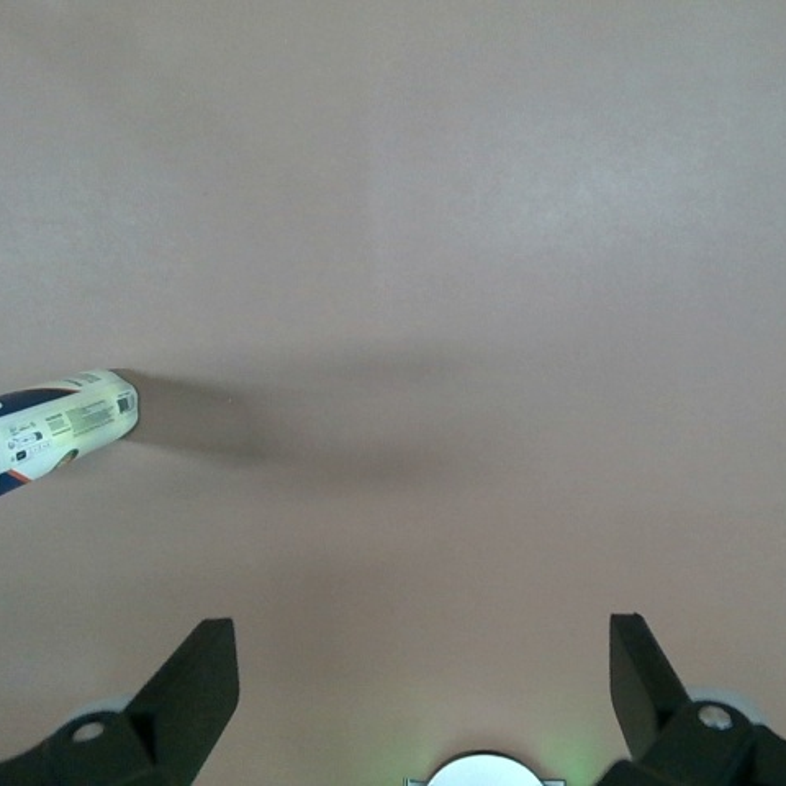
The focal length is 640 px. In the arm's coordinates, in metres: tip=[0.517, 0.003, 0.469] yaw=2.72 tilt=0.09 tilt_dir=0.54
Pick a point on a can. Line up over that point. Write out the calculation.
Can: pixel (5, 441)
Spot straight below the gripper: (475, 364)
Error right in the picture ≈ -0.340 m
Error up in the picture ≈ -0.026 m
Picture right, in the arm's axes = (cos(yaw), sin(yaw)) = (cos(2.72), sin(2.72)) = (-0.912, 0.409)
Picture up, in the arm's axes = (-sin(yaw), cos(yaw)) = (-0.409, -0.912)
Move = error right × picture right + error up × picture up = -0.340 × (-0.912, 0.409) + (-0.026) × (-0.409, -0.912) = (0.321, -0.115) m
Target = tip + move = (0.517, 0.003) + (0.321, -0.115) = (0.838, -0.112) m
Distance to move = √(0.321² + (-0.115)²) = 0.341 m
Lined up to begin with (within 0.02 m)? 0.341 ≥ 0.02, so no
